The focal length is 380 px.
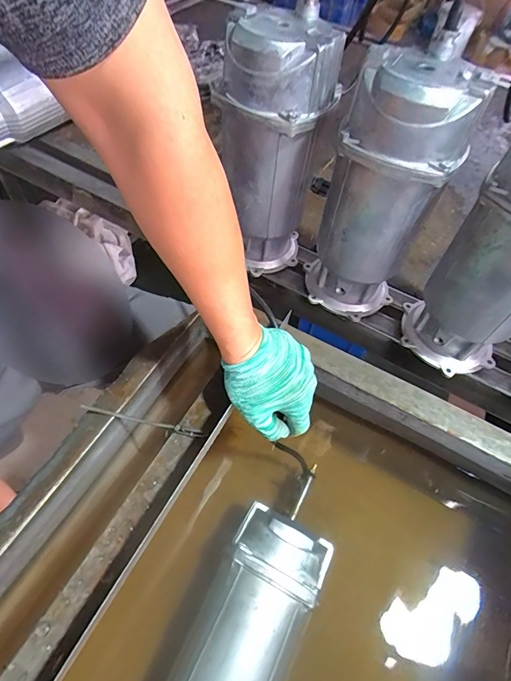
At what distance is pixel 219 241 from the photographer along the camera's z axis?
0.307m

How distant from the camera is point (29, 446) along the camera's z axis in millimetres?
1194

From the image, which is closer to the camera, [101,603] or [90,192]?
[101,603]

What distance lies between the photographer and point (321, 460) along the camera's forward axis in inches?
23.40

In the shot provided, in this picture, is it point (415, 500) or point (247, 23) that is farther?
point (415, 500)

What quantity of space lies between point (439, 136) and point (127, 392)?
0.431 m

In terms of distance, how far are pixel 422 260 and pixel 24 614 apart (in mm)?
791

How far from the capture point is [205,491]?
0.566 m

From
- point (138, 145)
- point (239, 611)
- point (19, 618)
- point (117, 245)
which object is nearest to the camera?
point (138, 145)

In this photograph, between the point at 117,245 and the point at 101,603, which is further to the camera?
the point at 117,245

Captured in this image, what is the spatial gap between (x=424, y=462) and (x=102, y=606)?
0.441 metres

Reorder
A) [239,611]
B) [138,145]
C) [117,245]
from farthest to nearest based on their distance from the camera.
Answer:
[117,245] > [239,611] > [138,145]

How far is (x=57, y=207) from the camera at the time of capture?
123.5 centimetres

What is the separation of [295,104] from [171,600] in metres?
0.623

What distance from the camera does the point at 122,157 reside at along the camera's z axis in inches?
10.12

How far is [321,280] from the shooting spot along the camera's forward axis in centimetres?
56.3

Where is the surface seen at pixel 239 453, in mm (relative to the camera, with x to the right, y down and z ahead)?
(-27, 183, 612)

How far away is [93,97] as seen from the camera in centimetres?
22.9

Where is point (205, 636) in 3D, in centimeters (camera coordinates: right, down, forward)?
(-5.6, 33.0, 42.1)

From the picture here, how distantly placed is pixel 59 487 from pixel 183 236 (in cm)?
30.9

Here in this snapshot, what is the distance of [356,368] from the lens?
510 millimetres

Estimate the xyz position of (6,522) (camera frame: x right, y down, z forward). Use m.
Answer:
(-0.255, 0.186, 0.387)

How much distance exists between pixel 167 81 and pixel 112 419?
350 millimetres
